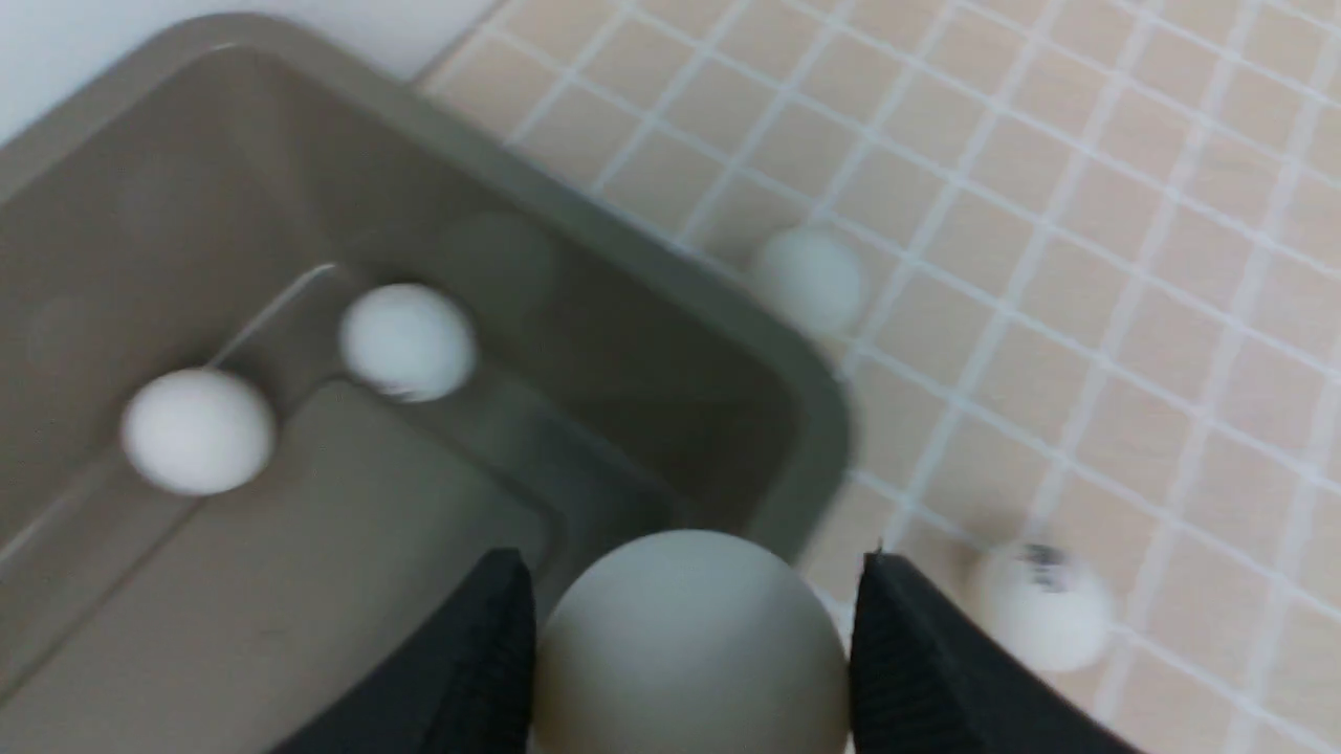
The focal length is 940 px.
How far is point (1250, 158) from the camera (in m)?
0.414
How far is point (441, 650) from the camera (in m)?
0.091
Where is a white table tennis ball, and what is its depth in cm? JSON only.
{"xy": [197, 420], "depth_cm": 28.0}
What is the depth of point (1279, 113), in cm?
42.8
